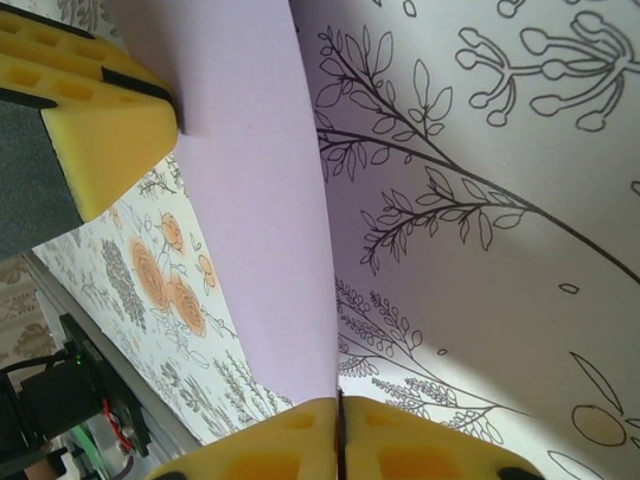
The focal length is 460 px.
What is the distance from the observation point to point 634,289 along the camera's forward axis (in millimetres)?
65

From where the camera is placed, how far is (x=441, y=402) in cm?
10.6

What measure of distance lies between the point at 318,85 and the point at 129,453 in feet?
1.65

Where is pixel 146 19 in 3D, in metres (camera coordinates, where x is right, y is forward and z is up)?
(-0.054, 0.144, 0.068)

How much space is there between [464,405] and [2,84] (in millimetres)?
134

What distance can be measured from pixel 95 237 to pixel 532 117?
11.55 inches

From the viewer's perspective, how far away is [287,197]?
0.12m

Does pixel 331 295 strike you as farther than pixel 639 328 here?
Yes

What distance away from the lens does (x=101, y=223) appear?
278 mm

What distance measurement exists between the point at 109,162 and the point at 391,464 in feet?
0.36

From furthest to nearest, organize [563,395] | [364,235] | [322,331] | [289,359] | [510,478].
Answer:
[289,359]
[322,331]
[364,235]
[563,395]
[510,478]

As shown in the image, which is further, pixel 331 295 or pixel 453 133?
pixel 331 295

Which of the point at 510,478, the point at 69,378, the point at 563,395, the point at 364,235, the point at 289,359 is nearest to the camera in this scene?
the point at 510,478

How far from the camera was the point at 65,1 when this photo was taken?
7.69 inches

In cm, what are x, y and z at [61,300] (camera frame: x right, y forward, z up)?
(-30.4, 54.8, -7.1)

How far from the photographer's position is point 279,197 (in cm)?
12.3

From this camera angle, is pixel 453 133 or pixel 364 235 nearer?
pixel 453 133

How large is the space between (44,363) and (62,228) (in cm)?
43.5

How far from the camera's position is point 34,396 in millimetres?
424

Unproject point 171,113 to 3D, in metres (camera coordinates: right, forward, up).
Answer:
(-0.046, 0.145, 0.039)

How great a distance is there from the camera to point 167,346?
0.26 metres

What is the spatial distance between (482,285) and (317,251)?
4.7cm

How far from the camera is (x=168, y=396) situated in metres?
0.31
